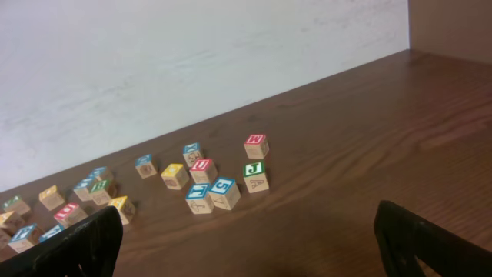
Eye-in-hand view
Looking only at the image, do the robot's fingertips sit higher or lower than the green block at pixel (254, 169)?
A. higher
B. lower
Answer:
B
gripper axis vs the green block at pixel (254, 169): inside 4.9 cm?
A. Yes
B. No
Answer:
B
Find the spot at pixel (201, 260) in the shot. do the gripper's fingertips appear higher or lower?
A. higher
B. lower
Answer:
A
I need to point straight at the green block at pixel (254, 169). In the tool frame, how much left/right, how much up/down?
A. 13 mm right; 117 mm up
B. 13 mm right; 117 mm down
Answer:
B
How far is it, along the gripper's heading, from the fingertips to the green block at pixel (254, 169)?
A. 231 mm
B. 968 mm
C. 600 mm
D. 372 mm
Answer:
A
